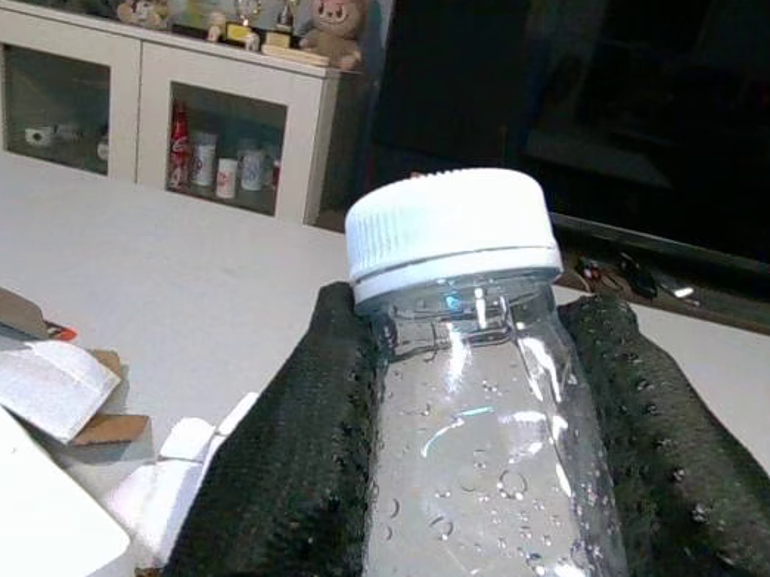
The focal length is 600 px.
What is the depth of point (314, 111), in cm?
102.6
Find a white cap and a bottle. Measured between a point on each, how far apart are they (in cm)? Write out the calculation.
White cap: at (453, 223), depth: about 8.0 cm
Bottle: at (493, 529), depth: about 7.4 cm
Offset across the image: about 3.8 cm
Depth offset = 8.0 - 7.4 = 0.6 cm
Straight-line distance = sqrt(offset across the image^2 + depth offset^2) = sqrt(3.8^2 + 0.6^2) = 3.8 cm
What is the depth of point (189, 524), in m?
0.060
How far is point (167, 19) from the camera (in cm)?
126.2
